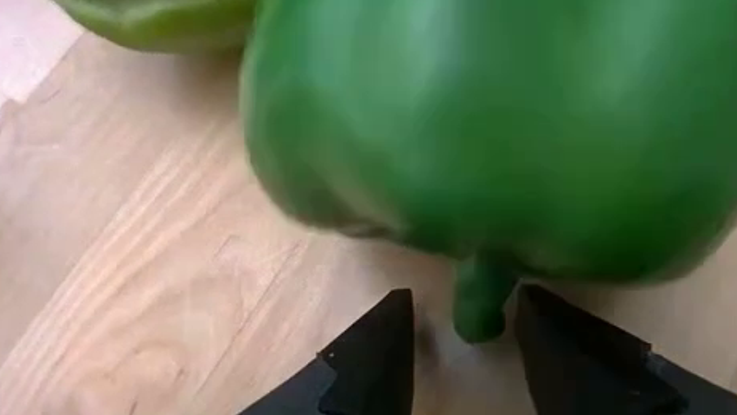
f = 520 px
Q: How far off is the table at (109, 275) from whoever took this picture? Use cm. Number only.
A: 13.0
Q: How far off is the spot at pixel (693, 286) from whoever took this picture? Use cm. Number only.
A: 10.1
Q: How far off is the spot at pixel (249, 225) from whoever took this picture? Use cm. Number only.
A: 12.6
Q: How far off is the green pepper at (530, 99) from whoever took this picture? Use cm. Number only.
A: 5.1
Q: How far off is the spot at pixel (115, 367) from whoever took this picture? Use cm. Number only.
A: 12.2
